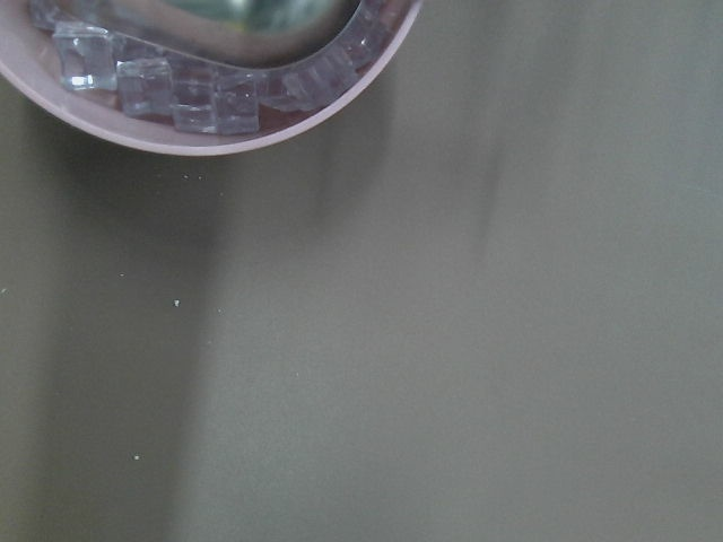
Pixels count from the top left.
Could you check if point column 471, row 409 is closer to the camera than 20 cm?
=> no
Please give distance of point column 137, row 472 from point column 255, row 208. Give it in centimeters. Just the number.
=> 17.7
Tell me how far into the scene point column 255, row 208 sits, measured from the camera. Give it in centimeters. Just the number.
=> 30.7
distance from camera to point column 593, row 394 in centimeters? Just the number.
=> 33.5
